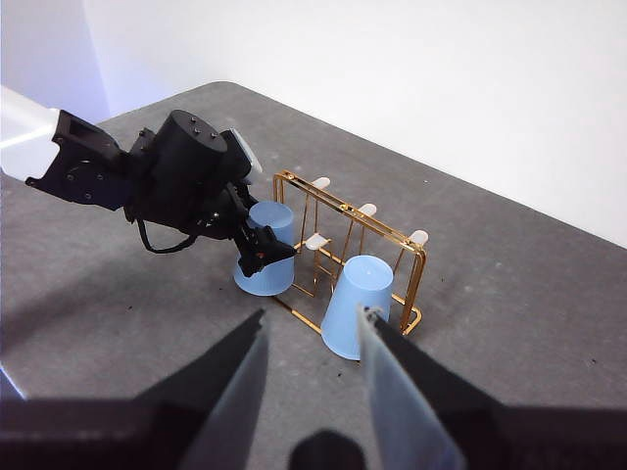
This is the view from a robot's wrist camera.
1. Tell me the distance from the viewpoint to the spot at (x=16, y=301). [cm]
59.6 cm.
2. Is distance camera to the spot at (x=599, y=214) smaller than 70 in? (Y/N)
Y.
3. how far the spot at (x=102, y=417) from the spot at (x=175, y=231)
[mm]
696 mm.
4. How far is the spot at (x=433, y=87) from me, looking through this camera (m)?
0.828 m.
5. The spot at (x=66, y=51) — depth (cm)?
118.5 cm.
